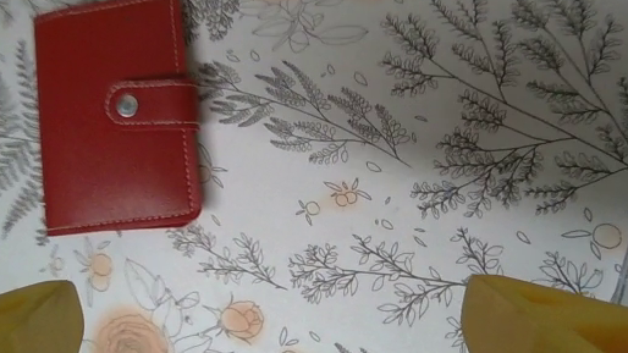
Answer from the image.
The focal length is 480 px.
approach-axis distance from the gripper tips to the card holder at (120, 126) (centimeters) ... 12.0
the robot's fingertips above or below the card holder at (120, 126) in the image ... below
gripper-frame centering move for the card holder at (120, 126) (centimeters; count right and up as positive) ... (-6.4, -2.0)
